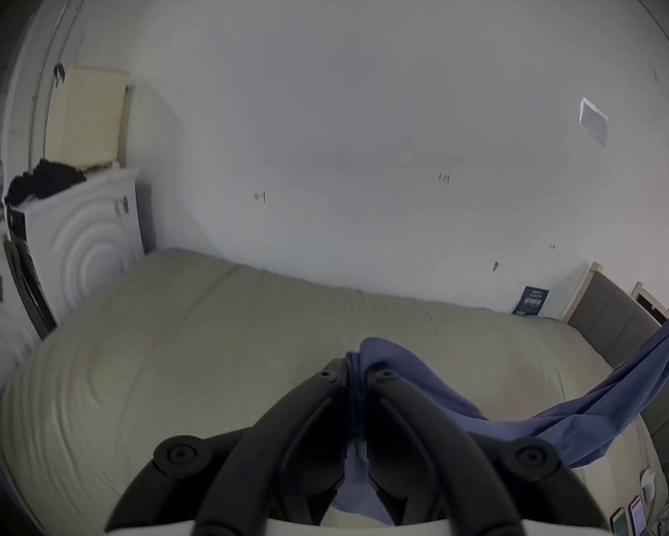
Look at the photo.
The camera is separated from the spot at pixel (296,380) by 490 millimetres.
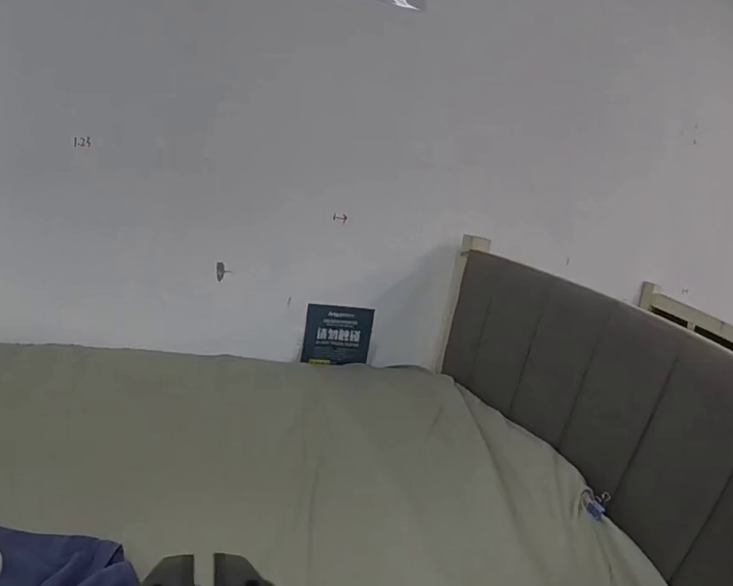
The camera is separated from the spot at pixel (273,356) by 1145 millimetres.
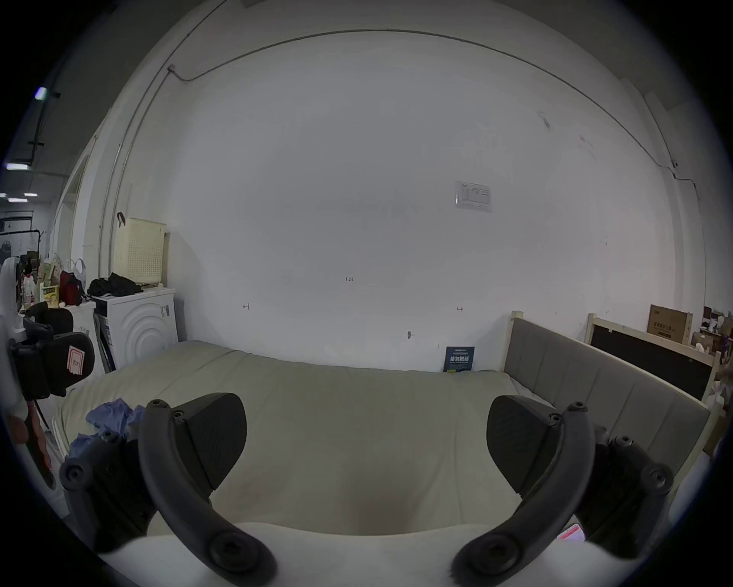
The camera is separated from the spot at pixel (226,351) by 1090 millimetres.
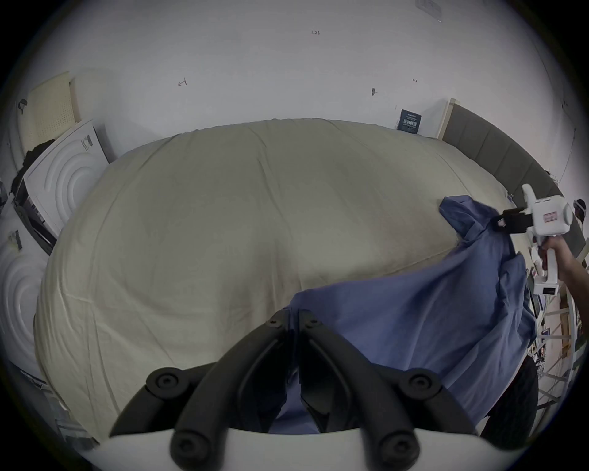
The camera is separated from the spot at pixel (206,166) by 384 millimetres.
